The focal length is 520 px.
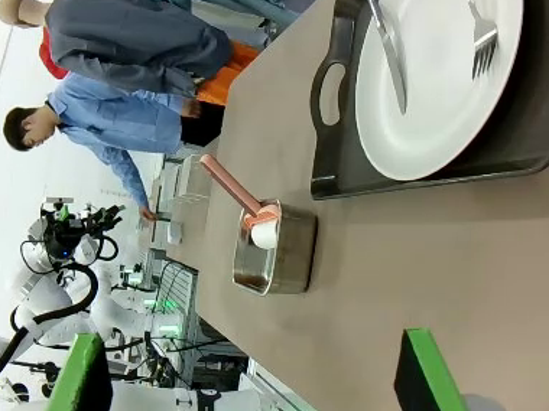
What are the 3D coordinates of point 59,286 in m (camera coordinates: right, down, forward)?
(-0.526, 0.199, 1.205)

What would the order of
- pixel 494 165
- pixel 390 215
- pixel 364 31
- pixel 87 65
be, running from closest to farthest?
pixel 494 165 < pixel 390 215 < pixel 364 31 < pixel 87 65

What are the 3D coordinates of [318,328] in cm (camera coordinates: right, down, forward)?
(5.3, 14.8, 62.1)

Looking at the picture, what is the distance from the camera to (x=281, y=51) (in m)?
0.95

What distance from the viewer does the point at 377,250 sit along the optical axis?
529 mm

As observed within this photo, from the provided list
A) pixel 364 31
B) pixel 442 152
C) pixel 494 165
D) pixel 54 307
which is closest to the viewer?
pixel 494 165

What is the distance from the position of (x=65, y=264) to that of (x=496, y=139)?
107.5cm

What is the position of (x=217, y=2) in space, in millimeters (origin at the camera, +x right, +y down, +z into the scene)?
(-247, -891, 2171)

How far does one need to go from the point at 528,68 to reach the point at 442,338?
22.6cm

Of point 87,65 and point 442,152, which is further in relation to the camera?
point 87,65

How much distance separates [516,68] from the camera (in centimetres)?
37.1

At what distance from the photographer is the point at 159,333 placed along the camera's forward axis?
216.3cm

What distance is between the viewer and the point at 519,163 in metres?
0.36

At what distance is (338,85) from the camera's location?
2.249ft

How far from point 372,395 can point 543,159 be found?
28.8 centimetres

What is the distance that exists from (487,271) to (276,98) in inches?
24.55

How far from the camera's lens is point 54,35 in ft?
5.58

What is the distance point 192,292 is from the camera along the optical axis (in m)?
2.17

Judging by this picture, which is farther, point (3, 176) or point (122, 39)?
point (3, 176)

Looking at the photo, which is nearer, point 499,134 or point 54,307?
point 499,134

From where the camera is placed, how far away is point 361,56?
1.895ft

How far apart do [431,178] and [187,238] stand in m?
2.17

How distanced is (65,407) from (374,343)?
424mm
